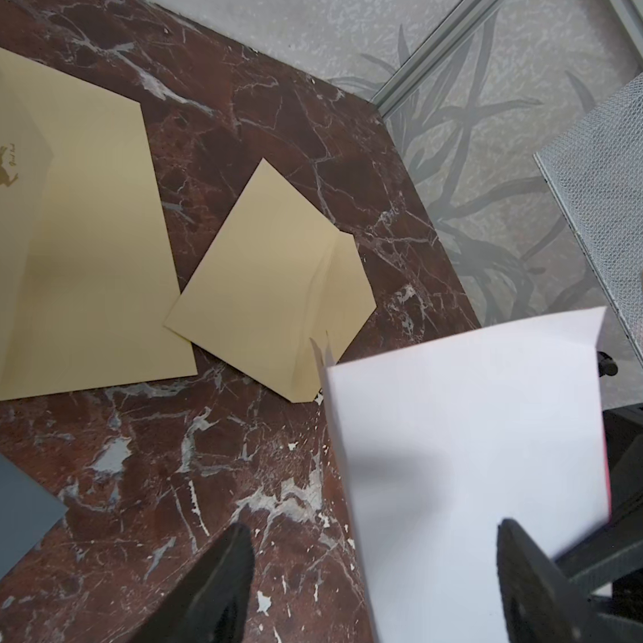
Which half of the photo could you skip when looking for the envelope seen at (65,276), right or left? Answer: Right
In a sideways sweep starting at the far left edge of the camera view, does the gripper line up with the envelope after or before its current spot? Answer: Before
